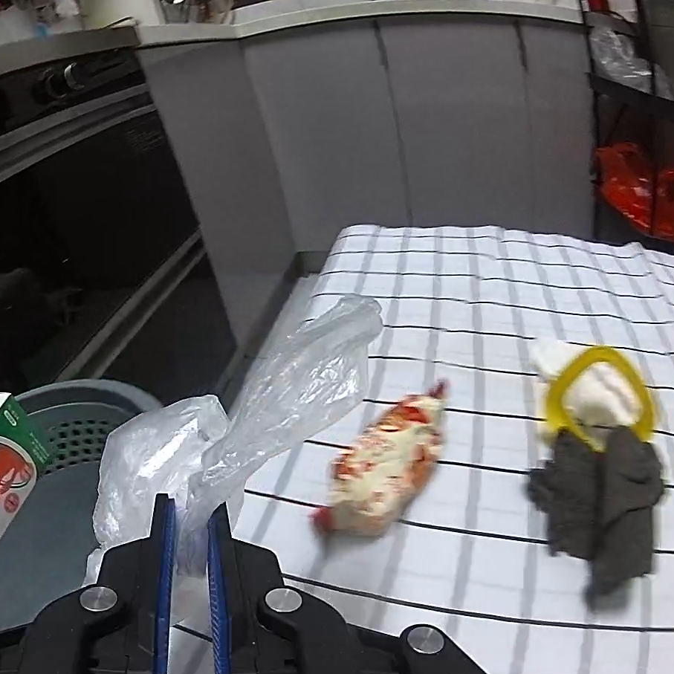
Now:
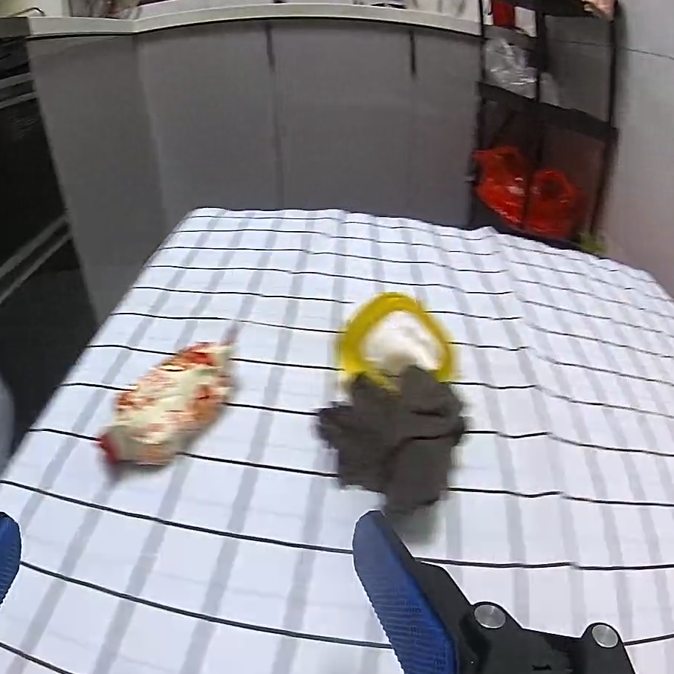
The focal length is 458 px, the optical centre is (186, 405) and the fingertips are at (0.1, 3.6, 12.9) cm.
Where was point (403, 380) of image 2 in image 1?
[607, 438]
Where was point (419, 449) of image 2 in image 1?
[634, 521]
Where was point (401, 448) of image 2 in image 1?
[618, 520]
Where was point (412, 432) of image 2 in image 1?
[629, 503]
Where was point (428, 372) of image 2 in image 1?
[628, 429]
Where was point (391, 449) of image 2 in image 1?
[610, 521]
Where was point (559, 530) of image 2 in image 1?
out of view
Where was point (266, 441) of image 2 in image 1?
[478, 504]
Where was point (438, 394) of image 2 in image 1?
[645, 459]
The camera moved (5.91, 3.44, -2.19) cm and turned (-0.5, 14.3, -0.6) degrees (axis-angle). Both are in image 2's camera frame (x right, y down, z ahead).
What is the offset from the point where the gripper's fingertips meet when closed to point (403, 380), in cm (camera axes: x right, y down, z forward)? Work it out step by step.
In image 1: (607, 438)
Lens distortion: too large to triangulate
Depth by eye ≈ 23.4 cm
Right of the camera ≈ 12.0 cm
Down from the camera ≈ -1.4 cm
From the fingertips = (right, down, depth) − fingertips = (12.0, -1.4, 23.4) − (0.1, 3.6, 12.9) = (11.9, -5.0, 10.5) cm
Between the fingers? no
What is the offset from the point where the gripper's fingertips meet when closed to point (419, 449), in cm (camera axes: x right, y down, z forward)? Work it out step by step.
In image 1: (634, 521)
Lens distortion: too large to triangulate
Depth by eye ≈ 20.1 cm
Right of the camera ≈ 11.3 cm
Down from the camera ≈ 2.2 cm
From the fingertips = (right, down, depth) − fingertips = (11.3, 2.2, 20.1) − (0.1, 3.6, 12.9) = (11.2, -1.4, 7.2) cm
Between the fingers? no
